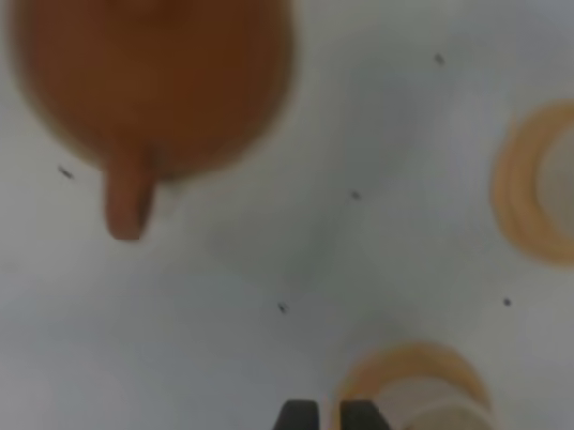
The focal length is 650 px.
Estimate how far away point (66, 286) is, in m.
0.261
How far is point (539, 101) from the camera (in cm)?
29.6
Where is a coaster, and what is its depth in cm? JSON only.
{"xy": [526, 225], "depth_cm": 29.2}
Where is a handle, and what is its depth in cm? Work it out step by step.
Pixel: (133, 198)
Endpoints: (106, 191), (153, 191)
Size in the image = 153 - 106 = 47 px
True size: about 1.7 cm
Distance from the camera = focal length * true size / size in the image = 650 * 1.7 / 47 = 23.5 cm
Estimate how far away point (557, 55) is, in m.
0.297
